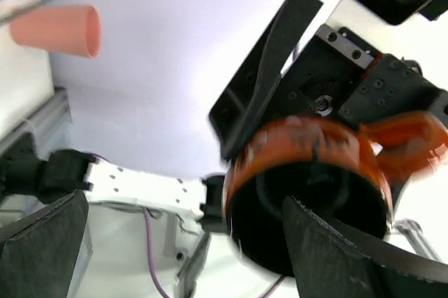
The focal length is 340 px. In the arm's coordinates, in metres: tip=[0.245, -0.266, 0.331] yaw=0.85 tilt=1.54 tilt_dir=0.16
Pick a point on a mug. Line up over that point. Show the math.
Mug: pixel (322, 162)
Going straight down, the gripper lands at: (183, 200)
Offset right in the image ≈ 0.020 m
Offset up in the image ≈ 0.009 m
Image right, in the arm's axes = (cos(yaw), sin(yaw)) = (cos(0.85), sin(0.85)) = (0.660, 0.751)
Image up, in the arm's axes = (-sin(yaw), cos(yaw)) = (-0.751, 0.660)
Move = offset right × image right + offset up × image up = 0.020 × (0.660, 0.751) + 0.009 × (-0.751, 0.660) = (0.006, 0.021) m
New position = tip + move = (0.245, -0.266) + (0.006, 0.021) = (0.251, -0.245) m
Length of the move = √(0.006² + 0.021²) = 0.022 m
Lined up to begin with (within 0.02 m)? 0.022 ≥ 0.02, so no
